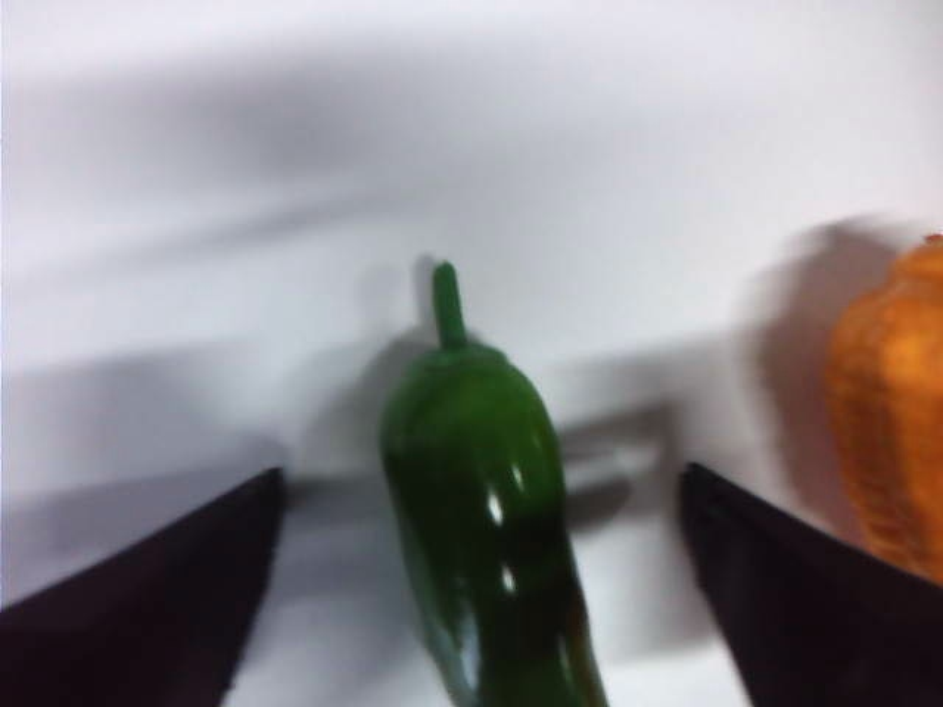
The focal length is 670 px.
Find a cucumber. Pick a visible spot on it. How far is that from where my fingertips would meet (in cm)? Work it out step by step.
Where the fingertips would meet: at (482, 489), depth ≈ 13.3 cm
Cucumber: at (486, 530), depth ≈ 10.9 cm
Forward = object depth − fingertip depth = 10.9 − 13.3 = -2.4 cm
Right of the fingertips ≈ 0.1 cm
Down from the fingertips ≈ 0.2 cm
Total distance = √(forward² + right² + down²) = √((-2.4)² + 0.1² + 0.2²) = 2.4 cm
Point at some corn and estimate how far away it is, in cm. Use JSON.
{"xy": [890, 413], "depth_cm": 11.3}
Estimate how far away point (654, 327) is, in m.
0.150
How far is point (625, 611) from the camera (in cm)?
14.5
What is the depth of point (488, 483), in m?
0.109
